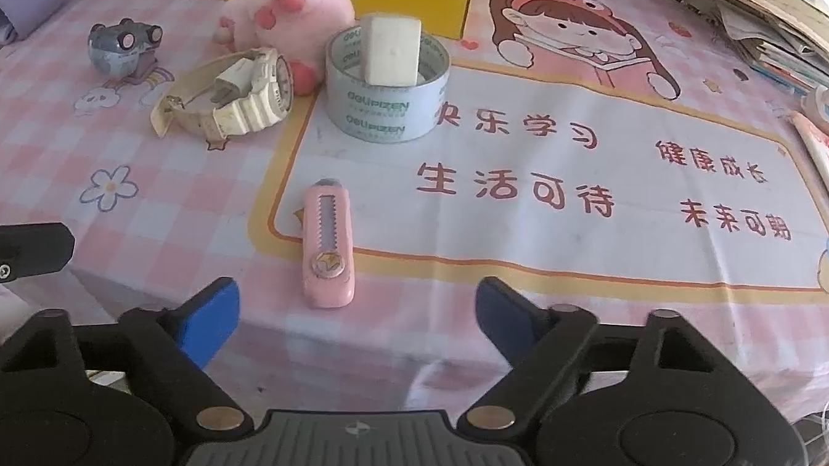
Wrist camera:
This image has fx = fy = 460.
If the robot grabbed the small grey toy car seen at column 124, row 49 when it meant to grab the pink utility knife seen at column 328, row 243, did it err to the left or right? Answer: left
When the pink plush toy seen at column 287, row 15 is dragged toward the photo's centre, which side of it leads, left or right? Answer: right
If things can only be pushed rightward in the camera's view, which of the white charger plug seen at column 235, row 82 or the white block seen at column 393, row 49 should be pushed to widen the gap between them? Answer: the white block
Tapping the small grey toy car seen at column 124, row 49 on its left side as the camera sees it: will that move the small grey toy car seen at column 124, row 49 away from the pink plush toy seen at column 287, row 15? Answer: no
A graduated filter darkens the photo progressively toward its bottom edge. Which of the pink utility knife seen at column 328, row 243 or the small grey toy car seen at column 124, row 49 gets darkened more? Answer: the pink utility knife
